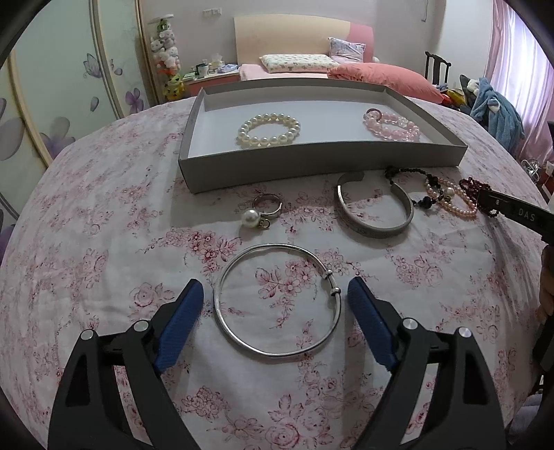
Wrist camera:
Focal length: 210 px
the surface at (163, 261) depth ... 0.130 m
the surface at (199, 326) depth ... 0.105 m
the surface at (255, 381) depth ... 0.088 m
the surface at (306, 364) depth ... 0.094 m
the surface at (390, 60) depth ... 1.761 m
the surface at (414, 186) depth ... 0.175 m
